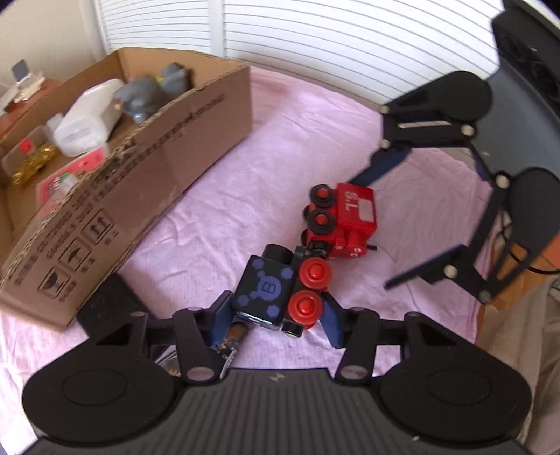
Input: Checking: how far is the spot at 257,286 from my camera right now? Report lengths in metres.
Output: approximately 0.146 metres
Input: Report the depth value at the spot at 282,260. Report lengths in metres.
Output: approximately 0.159 metres
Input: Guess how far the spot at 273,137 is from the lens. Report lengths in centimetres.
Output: approximately 24.5 centimetres
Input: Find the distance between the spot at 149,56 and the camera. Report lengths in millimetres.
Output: approximately 228 millimetres
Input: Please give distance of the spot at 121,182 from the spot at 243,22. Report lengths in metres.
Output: approximately 0.541 metres
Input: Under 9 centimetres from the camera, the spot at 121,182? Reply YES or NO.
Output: NO
